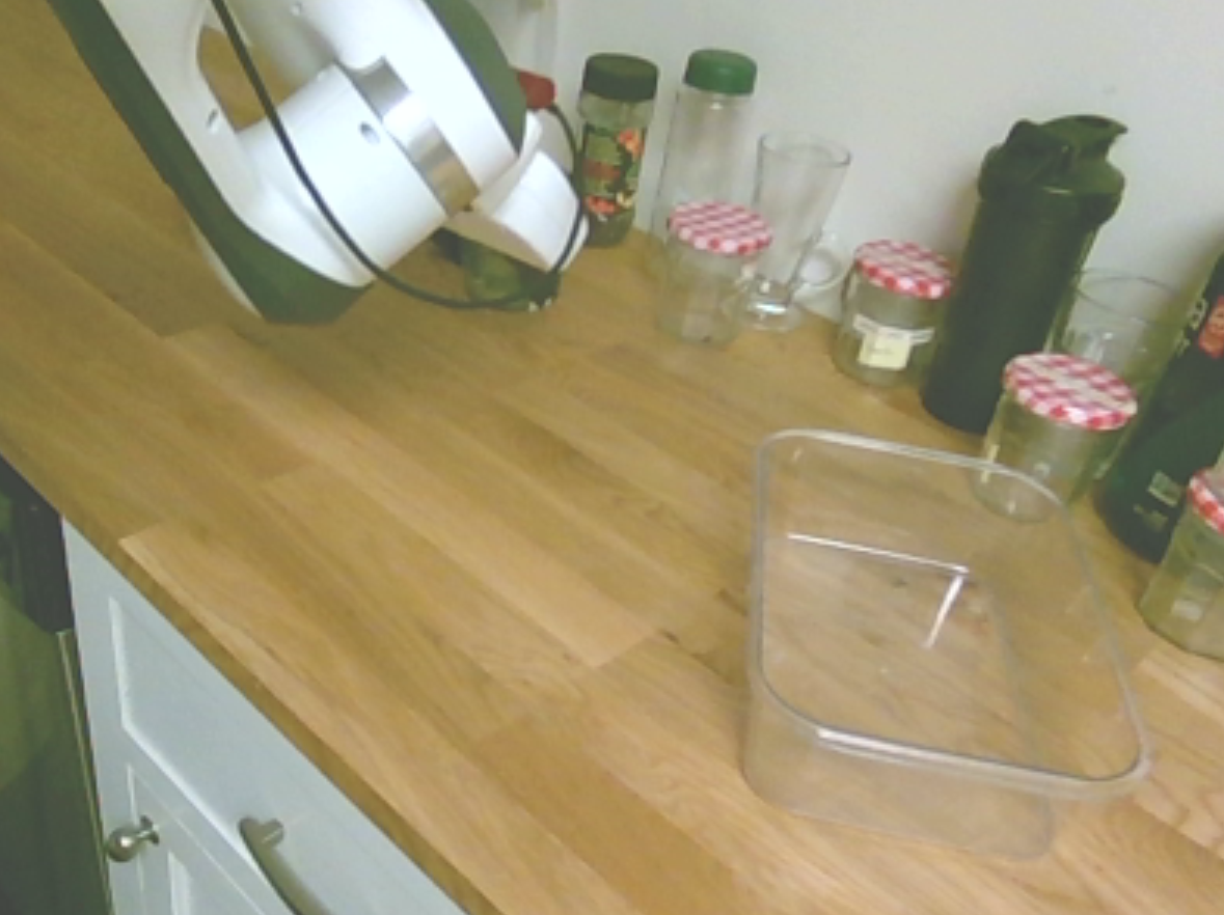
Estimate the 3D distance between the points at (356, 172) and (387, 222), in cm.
2.9
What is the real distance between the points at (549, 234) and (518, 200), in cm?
3.1
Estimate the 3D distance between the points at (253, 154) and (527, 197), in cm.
18.2
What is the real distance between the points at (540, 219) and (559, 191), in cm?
2.0
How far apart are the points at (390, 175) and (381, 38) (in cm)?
6.8
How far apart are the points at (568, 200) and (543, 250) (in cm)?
3.2
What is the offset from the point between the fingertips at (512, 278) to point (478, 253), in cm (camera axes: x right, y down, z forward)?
-2.5, -2.1, 1.0
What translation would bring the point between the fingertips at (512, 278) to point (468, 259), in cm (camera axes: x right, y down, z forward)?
-3.2, -1.5, 0.4
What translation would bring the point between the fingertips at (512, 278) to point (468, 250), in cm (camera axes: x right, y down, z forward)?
-3.2, -2.0, -0.1
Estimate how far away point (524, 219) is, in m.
0.710
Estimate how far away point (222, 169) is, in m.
0.597
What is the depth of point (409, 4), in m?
0.627
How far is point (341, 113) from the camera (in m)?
0.578
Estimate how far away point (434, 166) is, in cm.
58.5
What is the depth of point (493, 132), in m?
0.692
